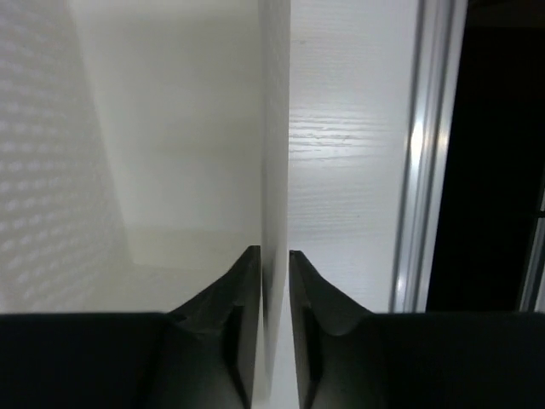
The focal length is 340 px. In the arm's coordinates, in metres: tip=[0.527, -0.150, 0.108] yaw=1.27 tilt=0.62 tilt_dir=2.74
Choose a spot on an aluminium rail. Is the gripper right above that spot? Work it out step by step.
Aluminium rail: pixel (426, 169)
Spot straight below the gripper: (263, 201)
Gap right in the image ≈ 0.130 m
Gap up in the image ≈ 0.022 m
Image right, in the arm's axes = (cos(yaw), sin(yaw)) = (cos(1.27), sin(1.27)) = (0.296, 0.955)
Image up, in the arm's axes = (-sin(yaw), cos(yaw)) = (-0.955, 0.296)
Move = gap right * image right + gap up * image up = 0.130 * (0.296, 0.955) + 0.022 * (-0.955, 0.296) = (0.017, 0.131) m
New position = tip + move = (0.527, -0.150) + (0.017, 0.131) = (0.544, -0.019) m
Distance to move = sqrt(0.017^2 + 0.131^2) = 0.132 m
Lined up (within 0.02 m)? 0.132 >= 0.02, so no
